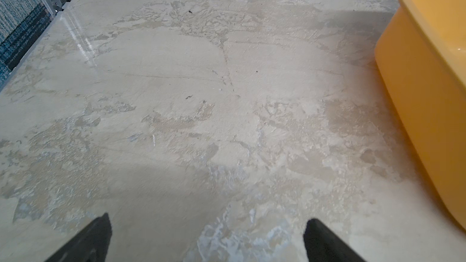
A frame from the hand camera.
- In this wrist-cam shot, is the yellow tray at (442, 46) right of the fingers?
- yes
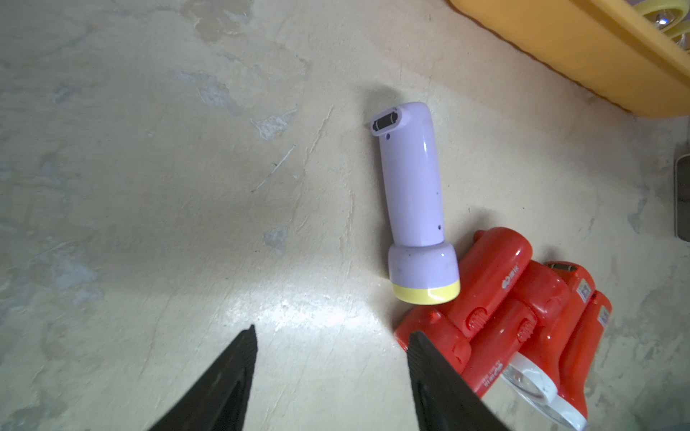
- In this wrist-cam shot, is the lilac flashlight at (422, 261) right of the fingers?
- yes
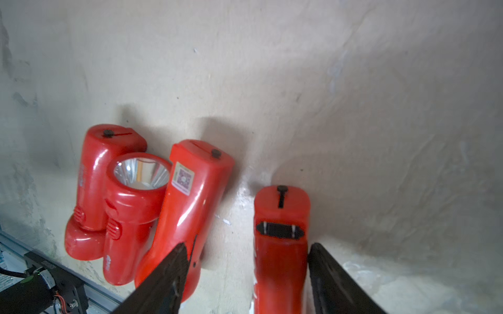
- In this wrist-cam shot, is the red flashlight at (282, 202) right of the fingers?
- yes
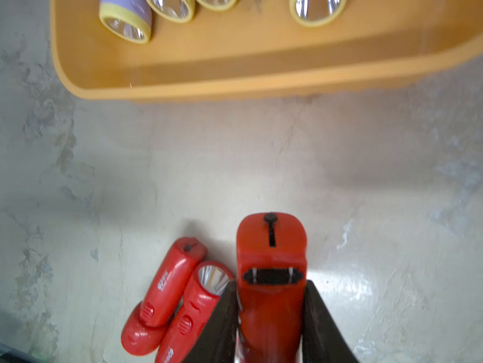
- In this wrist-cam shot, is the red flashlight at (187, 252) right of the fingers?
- no
